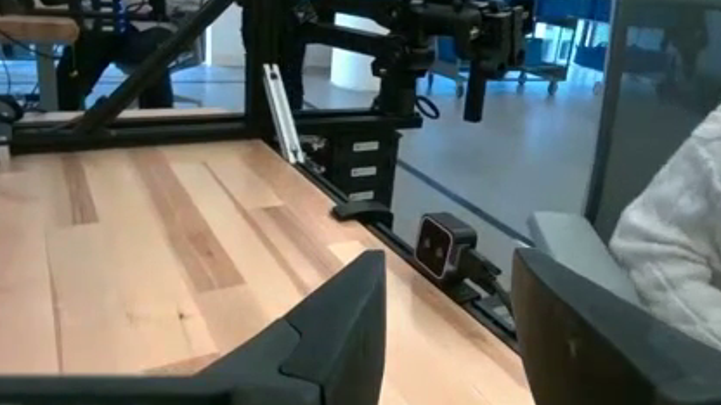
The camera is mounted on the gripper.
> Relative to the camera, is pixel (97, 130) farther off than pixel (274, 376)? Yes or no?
Yes.
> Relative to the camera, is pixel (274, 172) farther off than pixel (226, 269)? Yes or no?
Yes.
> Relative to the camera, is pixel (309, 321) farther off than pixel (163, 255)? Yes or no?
No.
